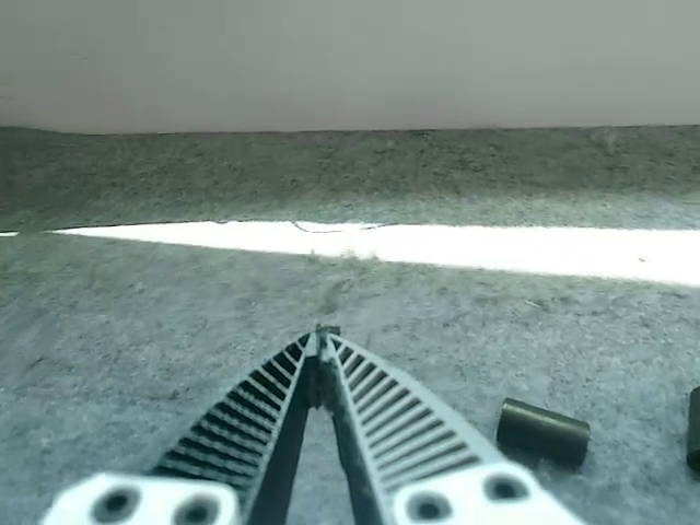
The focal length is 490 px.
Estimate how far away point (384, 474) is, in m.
0.082
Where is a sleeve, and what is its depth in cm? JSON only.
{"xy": [544, 430], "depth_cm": 20.1}
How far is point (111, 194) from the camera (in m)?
0.403
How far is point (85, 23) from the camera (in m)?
0.429
